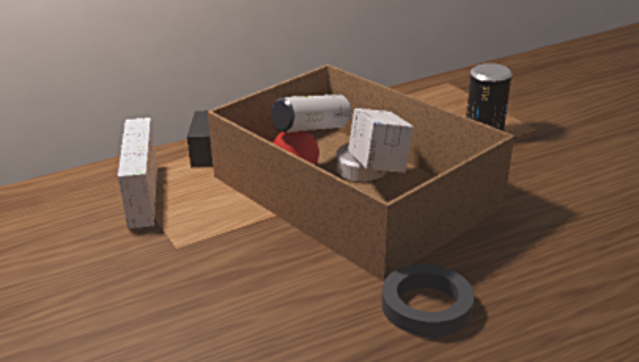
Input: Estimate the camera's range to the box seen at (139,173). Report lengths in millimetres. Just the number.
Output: 1064
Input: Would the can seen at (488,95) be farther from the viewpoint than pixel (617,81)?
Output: No
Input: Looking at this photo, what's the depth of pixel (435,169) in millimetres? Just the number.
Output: 1217
